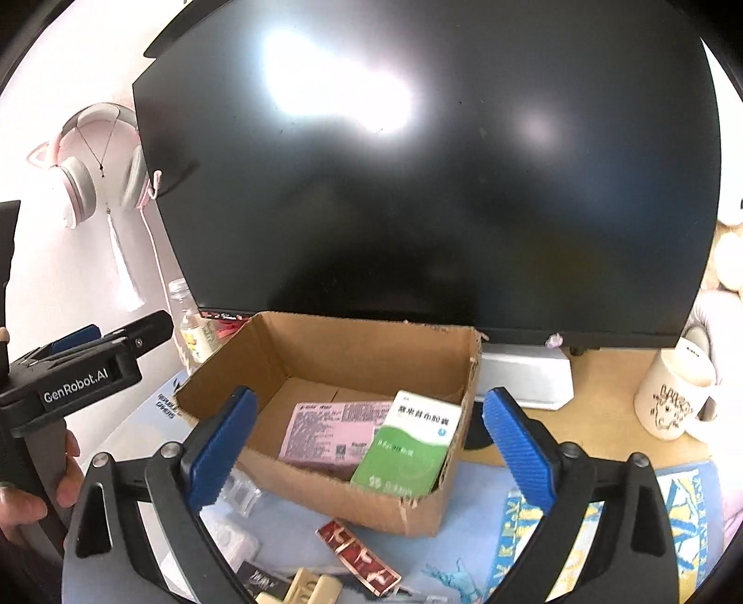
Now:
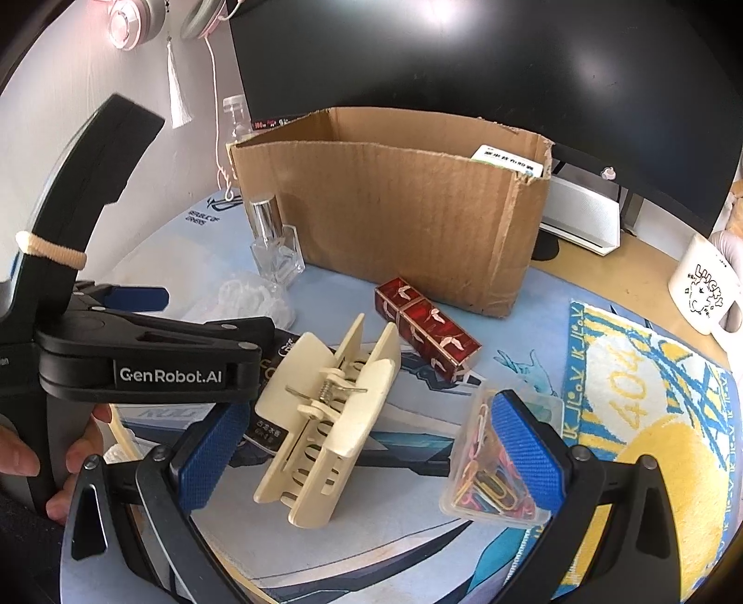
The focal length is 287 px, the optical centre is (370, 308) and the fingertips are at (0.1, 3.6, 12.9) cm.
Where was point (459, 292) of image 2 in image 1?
[385, 531]
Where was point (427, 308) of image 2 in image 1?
[357, 550]
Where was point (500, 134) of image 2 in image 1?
[430, 337]
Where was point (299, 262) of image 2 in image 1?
[256, 489]
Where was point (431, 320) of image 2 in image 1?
[359, 560]
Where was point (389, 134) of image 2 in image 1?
[321, 342]
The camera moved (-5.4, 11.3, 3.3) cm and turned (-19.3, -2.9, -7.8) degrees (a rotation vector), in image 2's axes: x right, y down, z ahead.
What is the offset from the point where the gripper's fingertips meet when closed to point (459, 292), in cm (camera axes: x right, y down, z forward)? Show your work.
Same point in image 1: (385, 531)
Lens distortion: too large to triangulate
Depth ≈ 17.7 cm
Right of the camera ≈ 5.7 cm
Down from the camera ≈ -1.1 cm
Offset = (right, down, depth) − fingertips = (5.7, -1.1, 17.7) − (0.1, 3.6, 12.9) = (5.6, -4.7, 4.8) cm
Would closing now pinch that exact spot? no
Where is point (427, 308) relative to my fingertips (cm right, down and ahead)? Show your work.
Same point in image 1: (357, 550)
Lens distortion: too large to triangulate
Depth ≈ 17.0 cm
Right of the camera = (x − centre x) × depth ÷ focal length = (427 − 370) × 17.0 ÷ 287 = 3.4 cm
Down from the camera = (y − centre y) × depth ÷ focal length = (308 − 308) × 17.0 ÷ 287 = 0.0 cm
Offset = (right, down, depth) − fingertips = (3.4, 0.0, 17.0) − (0.1, 3.6, 12.9) = (3.3, -3.6, 4.1) cm
Would closing now pinch that exact spot? no
